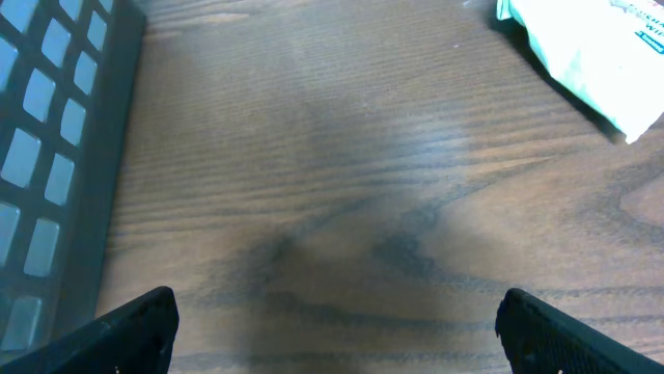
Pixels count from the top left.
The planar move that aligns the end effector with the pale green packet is 6in to the right and 3in up.
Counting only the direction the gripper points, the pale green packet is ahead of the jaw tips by 5in.
